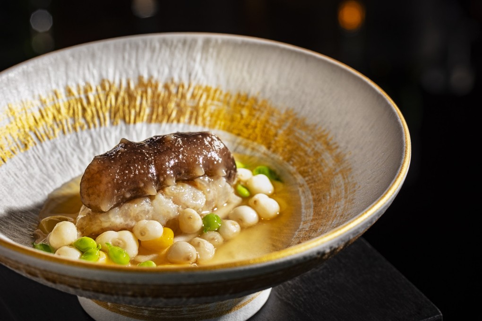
The object referred to as the braised sea cucumber at x=152, y=168 is roughly 0.066 m long.
A grasp on the braised sea cucumber at x=152, y=168 requires a jaw opening of about 0.023 m.
The photo places the braised sea cucumber at x=152, y=168 at a depth of 0.376 m.
